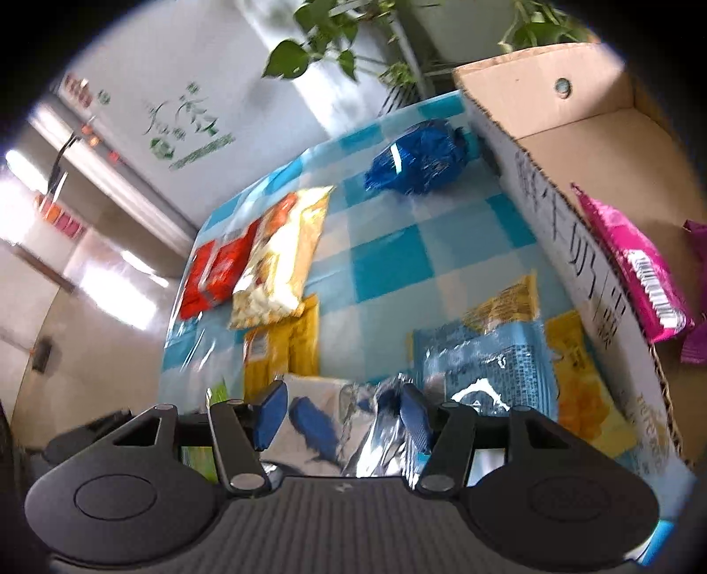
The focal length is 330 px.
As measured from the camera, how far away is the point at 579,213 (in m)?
0.108

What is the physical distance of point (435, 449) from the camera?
2.68 inches

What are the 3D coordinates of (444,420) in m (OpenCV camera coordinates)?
(0.031, 0.036, 0.092)

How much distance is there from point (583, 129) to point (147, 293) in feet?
4.667

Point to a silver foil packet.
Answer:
[336,424]

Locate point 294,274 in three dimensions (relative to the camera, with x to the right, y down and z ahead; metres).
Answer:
(-0.034, -0.019, 0.224)

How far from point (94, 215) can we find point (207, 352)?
91.6 centimetres

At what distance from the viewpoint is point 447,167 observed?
217mm

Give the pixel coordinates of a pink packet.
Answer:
(636, 265)

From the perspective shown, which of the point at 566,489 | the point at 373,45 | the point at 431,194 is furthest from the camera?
the point at 373,45

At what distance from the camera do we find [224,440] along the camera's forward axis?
70 millimetres

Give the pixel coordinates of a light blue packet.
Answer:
(486, 362)

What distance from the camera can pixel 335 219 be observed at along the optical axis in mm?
291

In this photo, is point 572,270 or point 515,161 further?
point 515,161

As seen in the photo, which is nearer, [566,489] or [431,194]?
[566,489]

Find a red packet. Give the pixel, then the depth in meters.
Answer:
(212,278), 0.281 meters

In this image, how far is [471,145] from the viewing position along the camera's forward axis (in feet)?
0.877

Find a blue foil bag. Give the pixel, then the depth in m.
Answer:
(420, 159), 0.220 m

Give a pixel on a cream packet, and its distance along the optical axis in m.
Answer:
(283, 265), 0.219 m

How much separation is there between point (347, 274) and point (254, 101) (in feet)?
0.982

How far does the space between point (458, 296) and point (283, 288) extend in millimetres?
112

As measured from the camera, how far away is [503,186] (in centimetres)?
21.3

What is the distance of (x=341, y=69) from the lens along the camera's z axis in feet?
1.293
